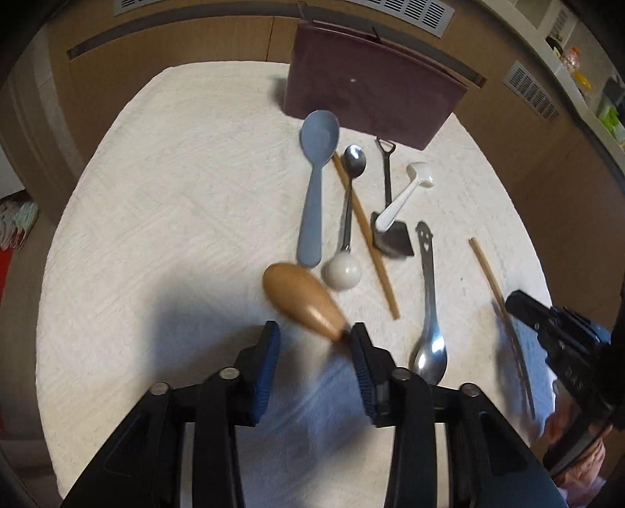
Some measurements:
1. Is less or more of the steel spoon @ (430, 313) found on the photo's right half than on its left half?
more
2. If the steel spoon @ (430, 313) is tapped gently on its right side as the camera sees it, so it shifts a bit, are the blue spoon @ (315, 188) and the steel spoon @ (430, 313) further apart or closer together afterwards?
closer together
